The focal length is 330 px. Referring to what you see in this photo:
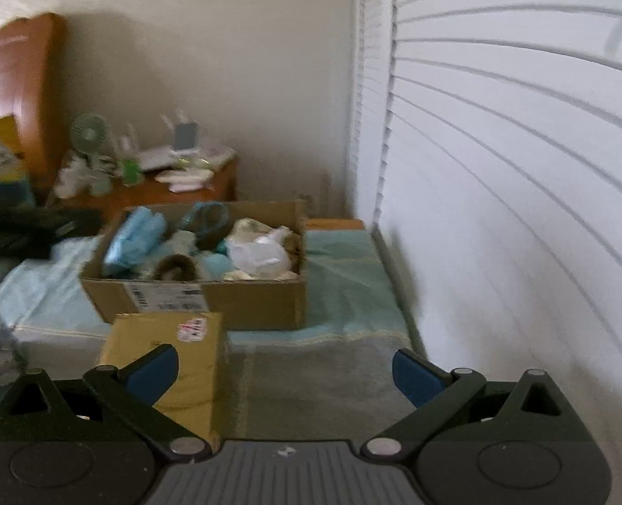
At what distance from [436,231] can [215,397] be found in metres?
0.231

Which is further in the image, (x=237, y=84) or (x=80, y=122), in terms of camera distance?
(x=237, y=84)

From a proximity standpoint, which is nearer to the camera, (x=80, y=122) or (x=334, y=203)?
(x=80, y=122)

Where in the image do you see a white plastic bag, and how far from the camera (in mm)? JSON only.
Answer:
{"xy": [260, 252], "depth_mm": 290}

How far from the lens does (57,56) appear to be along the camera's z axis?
24.77 inches

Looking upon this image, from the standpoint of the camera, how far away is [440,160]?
27.9 centimetres

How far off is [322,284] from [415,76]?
0.253 meters

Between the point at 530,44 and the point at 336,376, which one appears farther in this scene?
the point at 336,376

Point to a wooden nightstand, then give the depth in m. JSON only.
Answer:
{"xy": [164, 189], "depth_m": 0.728}

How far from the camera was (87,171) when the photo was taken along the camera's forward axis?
76.5 cm

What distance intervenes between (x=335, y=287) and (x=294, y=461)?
0.315m

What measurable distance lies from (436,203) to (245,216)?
0.698 ft

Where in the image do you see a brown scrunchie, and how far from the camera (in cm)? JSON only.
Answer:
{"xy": [175, 268], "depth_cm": 30.9}

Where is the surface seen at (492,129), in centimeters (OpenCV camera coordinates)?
(12.1, -8.2, 18.8)

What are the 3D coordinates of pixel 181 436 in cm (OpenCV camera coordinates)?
(-2.5, 3.5, 5.4)

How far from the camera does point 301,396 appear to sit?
0.249 meters

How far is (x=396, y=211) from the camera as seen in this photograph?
41.4 cm

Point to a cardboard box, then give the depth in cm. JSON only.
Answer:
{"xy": [218, 297], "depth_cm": 28.2}

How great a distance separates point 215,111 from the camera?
871 millimetres

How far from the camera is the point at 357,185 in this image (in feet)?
2.863

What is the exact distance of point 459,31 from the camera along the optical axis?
203 millimetres

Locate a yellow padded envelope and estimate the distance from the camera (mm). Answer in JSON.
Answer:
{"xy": [197, 375], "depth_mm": 202}
